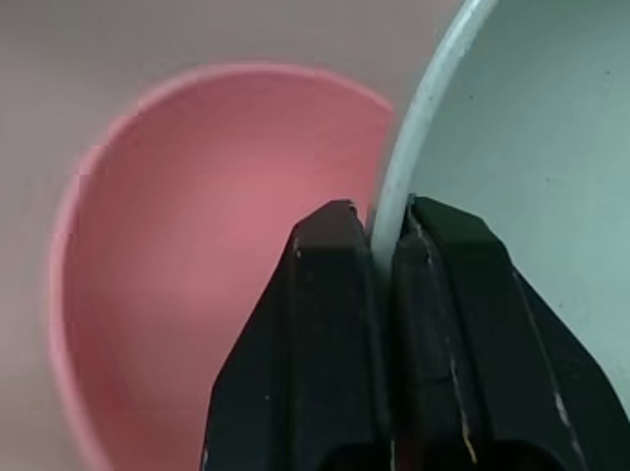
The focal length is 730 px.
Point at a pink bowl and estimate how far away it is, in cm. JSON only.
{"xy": [214, 258], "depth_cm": 20.8}
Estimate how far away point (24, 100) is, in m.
0.210
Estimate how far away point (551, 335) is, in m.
0.068
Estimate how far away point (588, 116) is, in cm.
11.8
